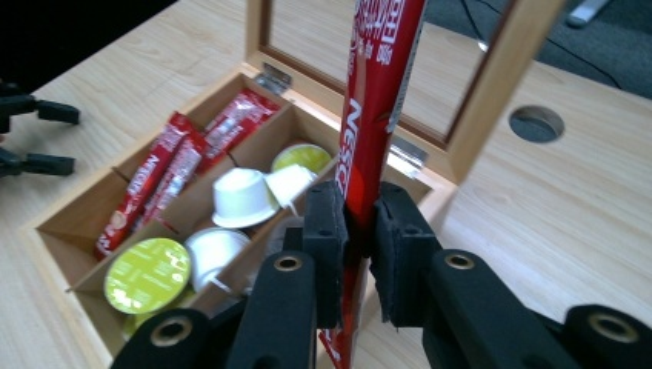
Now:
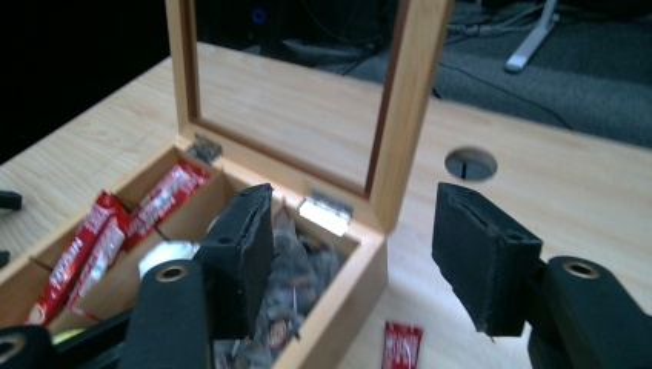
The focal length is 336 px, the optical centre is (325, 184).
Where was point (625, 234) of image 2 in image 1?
out of view
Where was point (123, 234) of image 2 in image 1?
[200, 155]
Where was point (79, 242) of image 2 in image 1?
[154, 158]
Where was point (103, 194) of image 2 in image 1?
[177, 115]
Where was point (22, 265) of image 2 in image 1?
[106, 174]
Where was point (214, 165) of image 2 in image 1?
[283, 97]
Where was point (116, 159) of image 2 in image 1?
[170, 80]
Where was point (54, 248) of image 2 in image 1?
[131, 161]
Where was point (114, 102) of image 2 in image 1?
[165, 20]
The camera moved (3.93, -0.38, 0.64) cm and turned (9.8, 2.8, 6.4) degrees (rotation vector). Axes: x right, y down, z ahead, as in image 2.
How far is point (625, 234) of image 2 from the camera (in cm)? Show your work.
Match in image 1: out of view, so can't triangulate
Estimated depth ≈ 26.4 cm
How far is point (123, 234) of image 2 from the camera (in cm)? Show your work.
Match in image 1: (200, 155)
Lens distortion: small
Corrected for the turn = (200, 155) rotated by (-9.8, -2.8, -6.4) degrees = (181, 228)
Parallax in x = 181 - 123 = 58 px
Pixels from centre = 181 - 325 = -144 px
Depth = (focal length * move right - pixels from centre * move ahead) / parallax = (336 * 3.93 - (-144) * 0.64) / 58 = (1320.48 - (-92.16)) / 58 = 1412.64 / 58 = 24.4 cm
